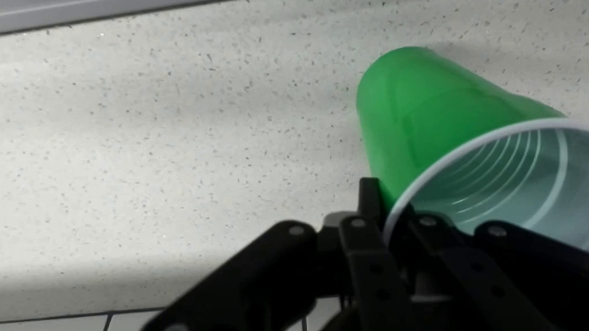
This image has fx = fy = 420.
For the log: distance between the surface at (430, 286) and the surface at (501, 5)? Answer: about 22.2 cm
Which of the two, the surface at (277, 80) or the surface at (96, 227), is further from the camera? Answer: the surface at (96, 227)
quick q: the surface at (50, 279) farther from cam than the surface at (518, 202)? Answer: yes
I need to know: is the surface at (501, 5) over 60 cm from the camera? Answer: no
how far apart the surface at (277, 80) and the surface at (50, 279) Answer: about 30.7 cm
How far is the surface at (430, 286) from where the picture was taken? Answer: about 11.0 cm
